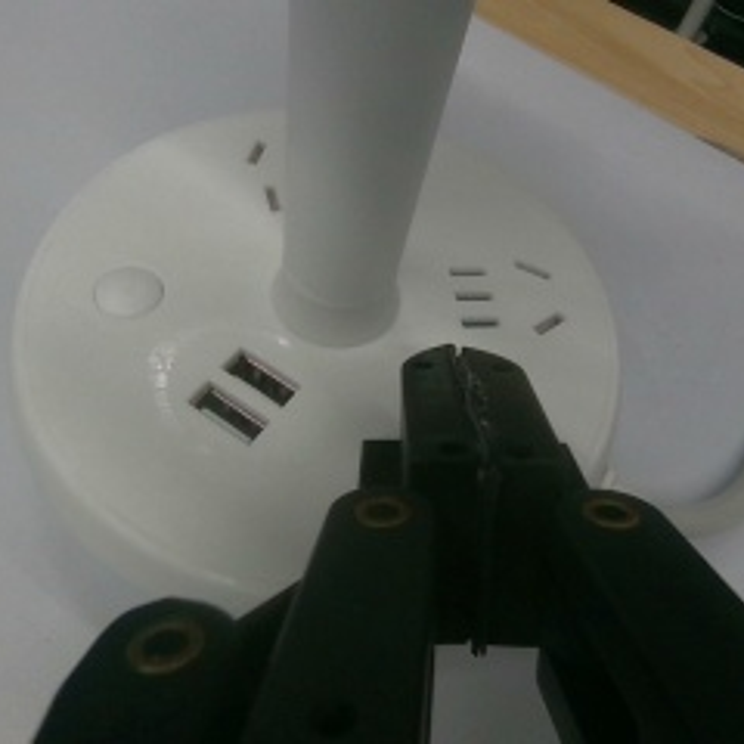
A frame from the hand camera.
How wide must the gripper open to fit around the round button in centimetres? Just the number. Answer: 1.2
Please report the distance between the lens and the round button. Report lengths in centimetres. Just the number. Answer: 12.3
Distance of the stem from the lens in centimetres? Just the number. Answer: 8.2
